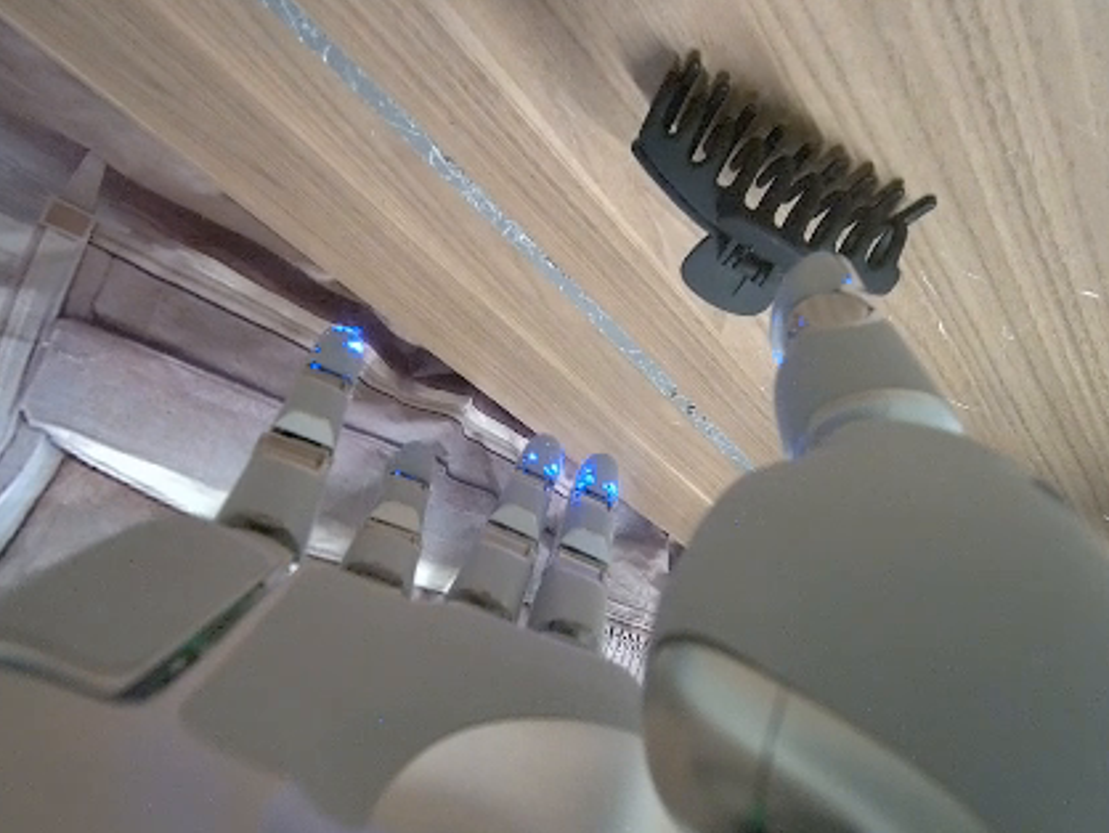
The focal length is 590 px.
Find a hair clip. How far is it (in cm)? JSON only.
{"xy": [773, 202], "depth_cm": 21.4}
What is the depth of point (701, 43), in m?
0.20
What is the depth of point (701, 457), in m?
0.53
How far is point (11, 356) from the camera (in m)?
0.38
